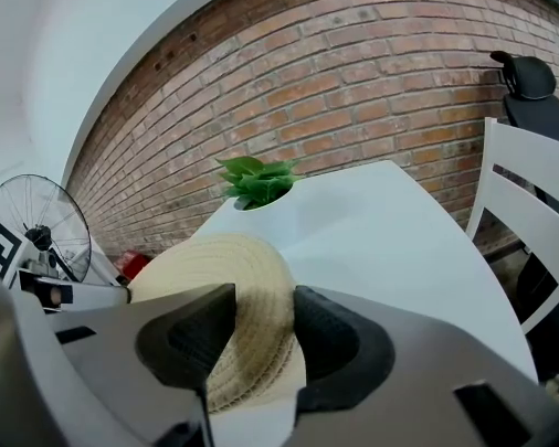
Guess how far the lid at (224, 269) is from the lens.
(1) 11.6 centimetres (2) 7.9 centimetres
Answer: 1
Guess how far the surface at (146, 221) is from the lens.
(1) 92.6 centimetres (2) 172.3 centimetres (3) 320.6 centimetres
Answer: 1
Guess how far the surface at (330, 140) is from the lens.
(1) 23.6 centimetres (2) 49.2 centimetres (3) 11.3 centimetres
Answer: 2
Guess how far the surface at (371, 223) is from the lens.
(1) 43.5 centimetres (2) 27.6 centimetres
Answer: 2
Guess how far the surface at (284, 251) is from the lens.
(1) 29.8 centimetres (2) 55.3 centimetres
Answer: 1
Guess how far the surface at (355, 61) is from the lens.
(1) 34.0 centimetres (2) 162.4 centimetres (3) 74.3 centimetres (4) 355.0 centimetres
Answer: 1
